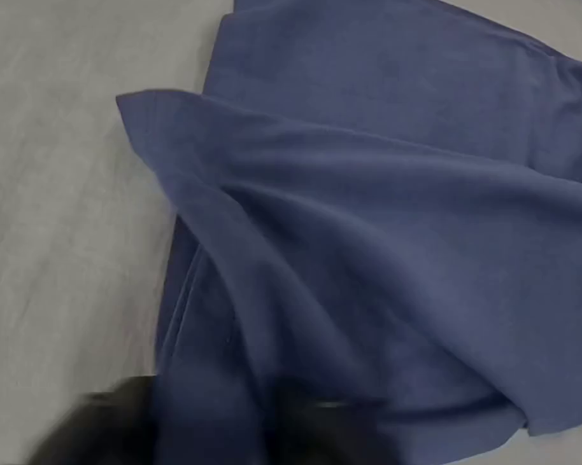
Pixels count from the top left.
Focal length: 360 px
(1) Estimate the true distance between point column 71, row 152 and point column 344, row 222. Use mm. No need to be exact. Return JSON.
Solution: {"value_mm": 129}
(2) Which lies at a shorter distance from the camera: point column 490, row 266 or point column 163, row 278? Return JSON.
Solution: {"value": "point column 163, row 278"}
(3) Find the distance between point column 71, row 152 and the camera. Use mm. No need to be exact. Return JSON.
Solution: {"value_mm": 137}
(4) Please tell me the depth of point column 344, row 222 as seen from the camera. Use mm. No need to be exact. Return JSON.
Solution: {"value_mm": 168}
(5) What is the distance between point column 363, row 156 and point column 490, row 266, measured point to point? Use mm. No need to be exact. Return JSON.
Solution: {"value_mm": 96}
